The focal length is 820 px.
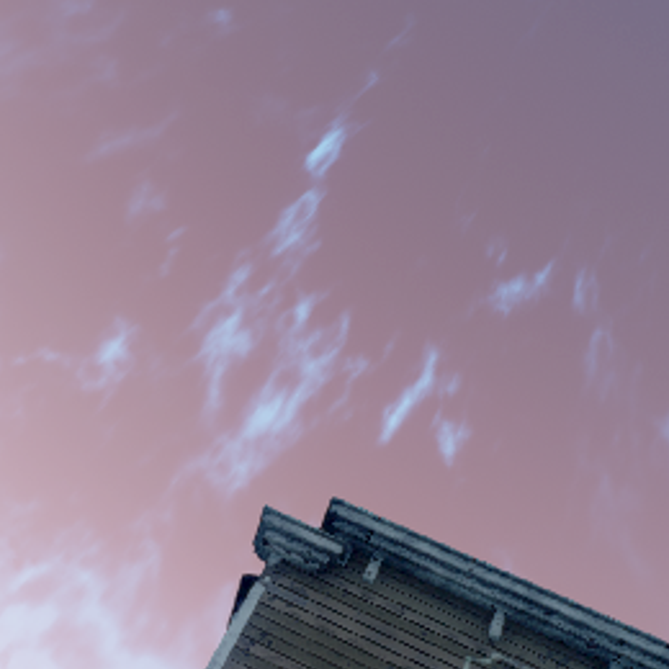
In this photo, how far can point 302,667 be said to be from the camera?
10.3 metres

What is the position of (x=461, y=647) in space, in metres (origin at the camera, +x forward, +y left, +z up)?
(11.34, -1.77, -4.46)

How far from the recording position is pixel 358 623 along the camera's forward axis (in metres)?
11.2

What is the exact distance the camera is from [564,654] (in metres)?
11.7

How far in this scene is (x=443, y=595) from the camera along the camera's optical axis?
12.0m

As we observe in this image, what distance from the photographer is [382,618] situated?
11344mm

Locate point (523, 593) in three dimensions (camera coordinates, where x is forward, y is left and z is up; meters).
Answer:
(12.08, -2.72, -3.87)

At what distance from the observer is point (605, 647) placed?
38.7 feet

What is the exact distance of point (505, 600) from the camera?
12013mm

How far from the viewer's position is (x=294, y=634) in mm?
10717

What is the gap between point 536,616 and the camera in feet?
39.2

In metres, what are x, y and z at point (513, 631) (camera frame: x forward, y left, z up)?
(11.82, -2.55, -4.38)
